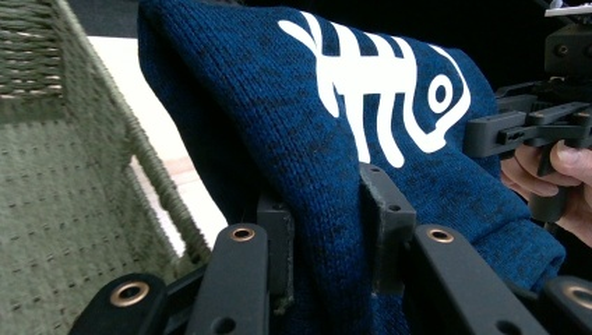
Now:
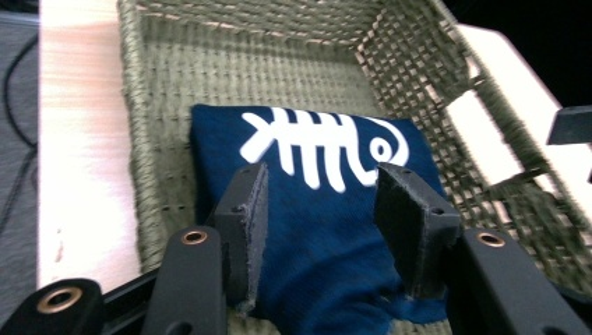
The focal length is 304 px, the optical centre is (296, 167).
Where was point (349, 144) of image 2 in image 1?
moved
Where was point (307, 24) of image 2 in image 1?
out of view
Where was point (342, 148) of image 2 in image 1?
moved
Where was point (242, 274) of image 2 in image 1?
on the gripper
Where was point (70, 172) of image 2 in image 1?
out of view
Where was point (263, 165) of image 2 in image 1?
moved
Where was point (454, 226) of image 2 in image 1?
on the gripper
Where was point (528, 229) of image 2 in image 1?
hidden
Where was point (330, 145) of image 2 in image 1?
moved
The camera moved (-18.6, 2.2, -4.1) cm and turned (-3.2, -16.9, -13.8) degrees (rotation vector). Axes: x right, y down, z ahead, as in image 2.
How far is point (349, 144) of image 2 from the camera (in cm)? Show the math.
In image 1: it moved, so can't triangulate
Depth ≈ 23.6 cm
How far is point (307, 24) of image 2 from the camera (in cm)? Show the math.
In image 1: out of view, so can't triangulate
Depth ≈ 34.2 cm
